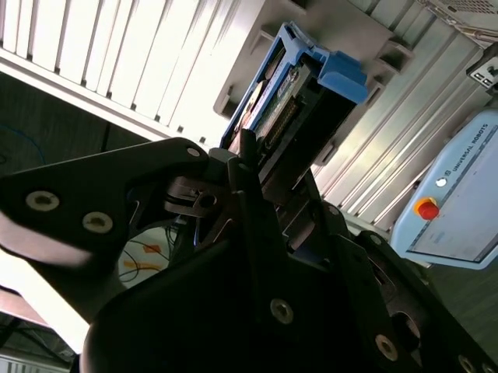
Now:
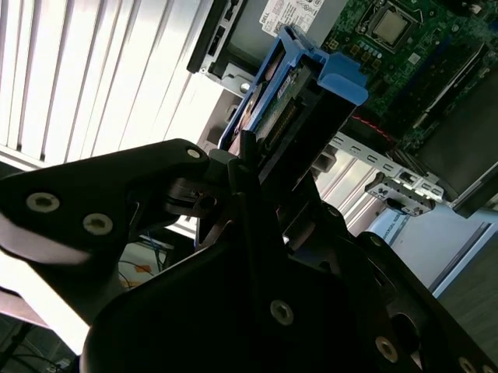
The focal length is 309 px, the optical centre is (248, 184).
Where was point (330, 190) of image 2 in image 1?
[394, 110]
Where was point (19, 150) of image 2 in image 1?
[29, 59]
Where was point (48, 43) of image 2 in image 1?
out of view
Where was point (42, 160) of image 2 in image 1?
[57, 73]
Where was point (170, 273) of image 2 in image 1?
on the gripper
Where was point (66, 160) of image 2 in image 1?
[85, 73]
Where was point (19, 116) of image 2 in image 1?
[30, 10]
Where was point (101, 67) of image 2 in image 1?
out of view
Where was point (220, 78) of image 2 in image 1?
out of view
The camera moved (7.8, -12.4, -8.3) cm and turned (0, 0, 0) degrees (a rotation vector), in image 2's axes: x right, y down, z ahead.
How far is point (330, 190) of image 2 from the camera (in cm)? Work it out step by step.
In image 1: (394, 110)
Lens distortion: small
Without the rotation = (394, 110) rotated by (0, 0, 0) degrees = (394, 110)
Disparity in y = 110 - 190 = -80 px
Pixels from centre = 110 - 184 = -74 px
Depth = (focal length · move down - pixels from centre · move ahead) / disparity = (309 · (-12.4) - (-74) · (-8.3)) / (-80) = (-3831.6 - 614.2) / (-80) = -4445.8 / (-80) = 55.6 cm
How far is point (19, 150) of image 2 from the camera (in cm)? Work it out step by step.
In image 1: (29, 59)
Lens distortion: small
Without the rotation = (29, 59) rotated by (0, 0, 0) degrees = (29, 59)
Disparity in y = 59 - 150 = -91 px
Pixels from centre = 59 - 184 = -125 px
Depth = (focal length · move down - pixels from centre · move ahead) / disparity = (309 · (-12.4) - (-125) · (-8.3)) / (-91) = (-3831.6 - 1037.5) / (-91) = -4869.1 / (-91) = 53.5 cm
